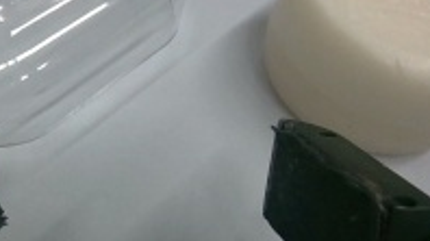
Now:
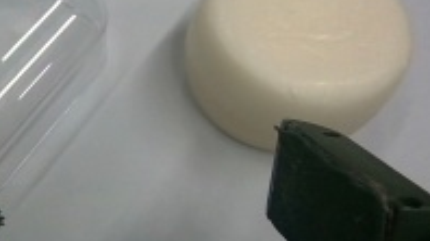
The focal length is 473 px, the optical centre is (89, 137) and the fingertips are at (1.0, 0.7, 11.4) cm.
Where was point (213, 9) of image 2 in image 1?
out of view
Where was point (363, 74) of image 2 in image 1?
out of view
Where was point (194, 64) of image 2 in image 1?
[278, 36]
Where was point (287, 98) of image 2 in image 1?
[393, 69]
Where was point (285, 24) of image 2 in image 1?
out of view
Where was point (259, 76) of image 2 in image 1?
[361, 43]
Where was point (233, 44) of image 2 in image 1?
[332, 8]
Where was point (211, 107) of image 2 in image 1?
[292, 83]
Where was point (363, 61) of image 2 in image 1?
out of view
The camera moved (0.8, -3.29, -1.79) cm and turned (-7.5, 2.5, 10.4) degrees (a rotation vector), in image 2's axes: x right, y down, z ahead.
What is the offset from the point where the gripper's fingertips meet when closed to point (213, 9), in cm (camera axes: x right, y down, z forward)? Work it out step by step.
In image 1: out of view, so can't triangulate
Depth ≈ 14.2 cm
Right of the camera = (x − centre x) × depth ÷ focal length = (213 − 89) × 14.2 ÷ 473 = 3.7 cm
Down from the camera = (y − centre y) × depth ÷ focal length = (9 − 137) × 14.2 ÷ 473 = -3.8 cm
From the fingertips = (right, down, depth) − fingertips = (3.7, -3.8, 14.2) − (1.0, 0.7, 11.4) = (2.7, -4.5, 2.8) cm
If I closed now, would that point be between the fingertips? no
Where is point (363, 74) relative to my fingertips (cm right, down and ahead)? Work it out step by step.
In image 1: out of view, so can't triangulate
Depth ≈ 13.1 cm
Right of the camera = (x − centre x) × depth ÷ focal length = (363 − 89) × 13.1 ÷ 473 = 7.6 cm
Down from the camera = (y − centre y) × depth ÷ focal length = (74 − 137) × 13.1 ÷ 473 = -1.7 cm
From the fingertips = (right, down, depth) − fingertips = (7.6, -1.7, 13.1) − (1.0, 0.7, 11.4) = (6.6, -2.4, 1.7) cm
If I closed now, would that point be between the fingertips? no
